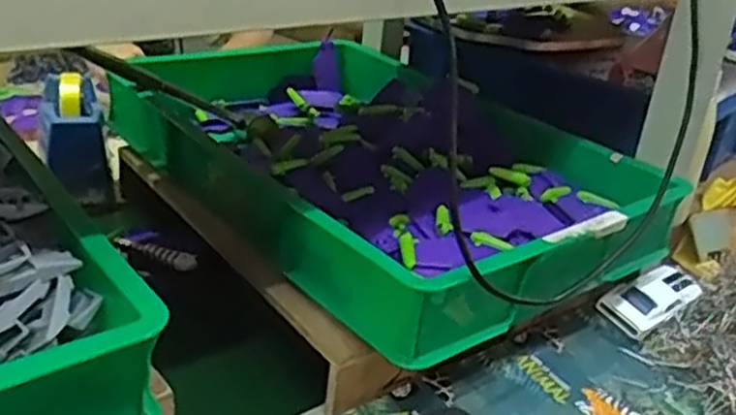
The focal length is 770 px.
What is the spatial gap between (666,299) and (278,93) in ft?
1.770

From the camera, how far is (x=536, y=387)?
0.650 meters

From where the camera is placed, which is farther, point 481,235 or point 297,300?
point 481,235

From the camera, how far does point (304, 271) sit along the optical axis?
2.103ft

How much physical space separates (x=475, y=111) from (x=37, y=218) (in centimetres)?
52.0

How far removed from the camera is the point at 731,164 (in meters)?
1.034

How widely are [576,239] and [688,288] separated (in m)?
0.231

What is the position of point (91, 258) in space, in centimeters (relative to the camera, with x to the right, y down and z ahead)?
(-16.2, 3.0, 45.1)

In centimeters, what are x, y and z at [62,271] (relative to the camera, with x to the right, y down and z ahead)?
(-17.9, 3.8, 45.0)

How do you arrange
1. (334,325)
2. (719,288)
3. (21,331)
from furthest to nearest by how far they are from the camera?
(719,288), (334,325), (21,331)

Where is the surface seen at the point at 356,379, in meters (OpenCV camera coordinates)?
(-0.009, 0.132, 0.588)

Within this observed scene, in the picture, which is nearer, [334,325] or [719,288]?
[334,325]

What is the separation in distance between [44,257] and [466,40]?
2.131ft

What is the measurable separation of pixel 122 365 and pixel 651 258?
0.537m

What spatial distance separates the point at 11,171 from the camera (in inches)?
21.89

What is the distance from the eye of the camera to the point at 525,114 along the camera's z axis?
0.854 meters

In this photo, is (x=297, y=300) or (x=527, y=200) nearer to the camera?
(x=297, y=300)

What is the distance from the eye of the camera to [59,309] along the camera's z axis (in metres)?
0.427

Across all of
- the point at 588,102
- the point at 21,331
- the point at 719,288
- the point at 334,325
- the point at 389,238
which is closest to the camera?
the point at 21,331

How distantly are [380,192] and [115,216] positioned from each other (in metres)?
0.335

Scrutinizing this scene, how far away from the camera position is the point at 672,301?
2.486 feet

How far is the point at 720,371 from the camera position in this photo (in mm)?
673

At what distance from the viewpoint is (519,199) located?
0.751 m
